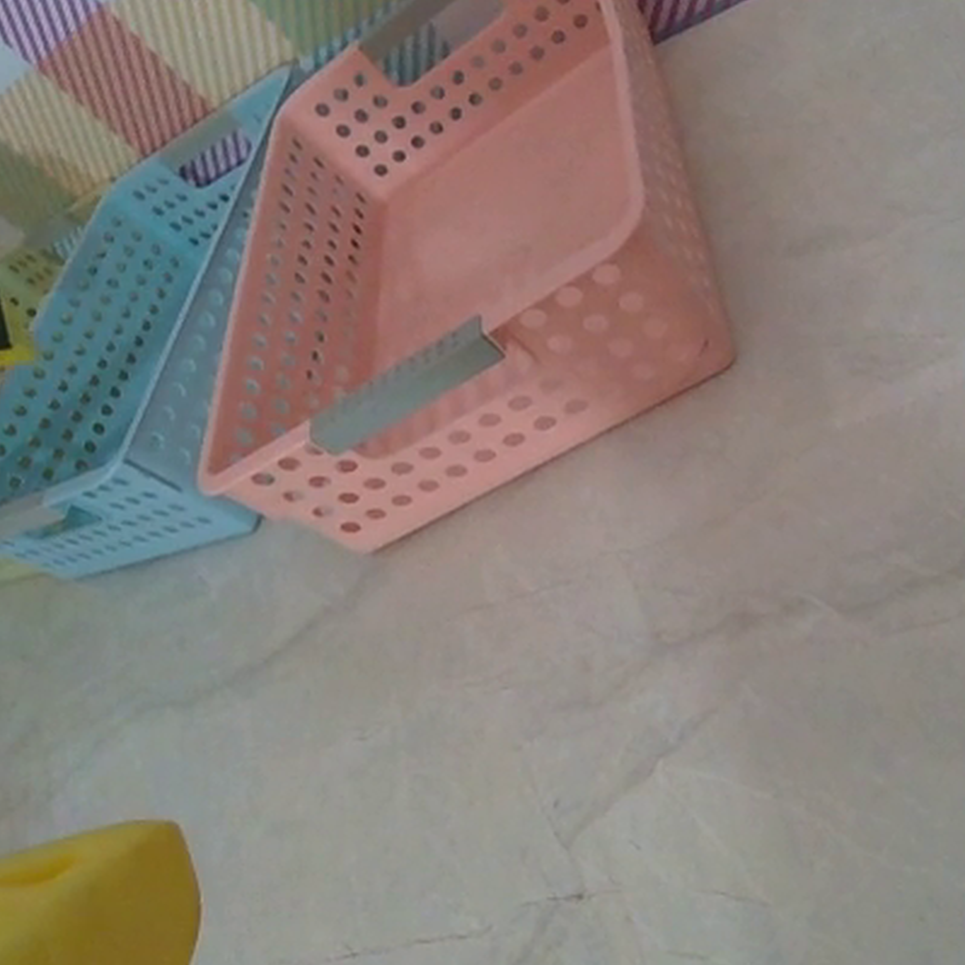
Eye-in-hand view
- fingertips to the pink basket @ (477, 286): 41.8 cm.
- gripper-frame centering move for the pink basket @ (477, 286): Left 6.7 cm / down 3.8 cm.
